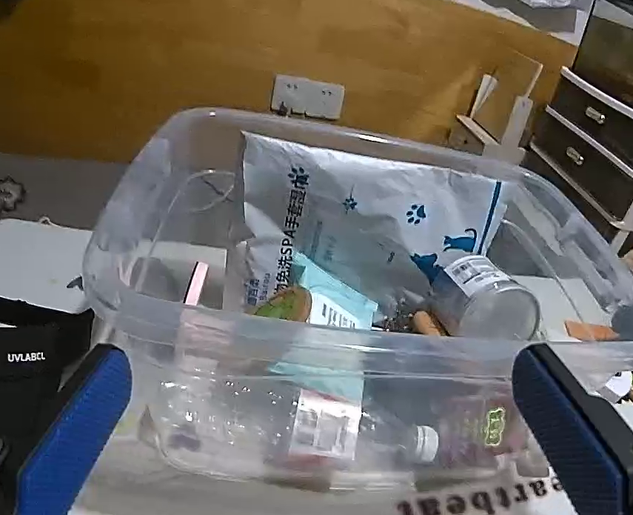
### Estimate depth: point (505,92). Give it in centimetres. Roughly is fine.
96 centimeters

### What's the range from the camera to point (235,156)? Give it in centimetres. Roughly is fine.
40 centimeters

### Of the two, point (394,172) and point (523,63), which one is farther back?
point (523,63)

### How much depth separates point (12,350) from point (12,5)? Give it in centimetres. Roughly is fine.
51 centimeters

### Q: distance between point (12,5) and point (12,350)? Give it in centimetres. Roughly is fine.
99 centimeters

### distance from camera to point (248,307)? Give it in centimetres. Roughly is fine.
46 centimeters

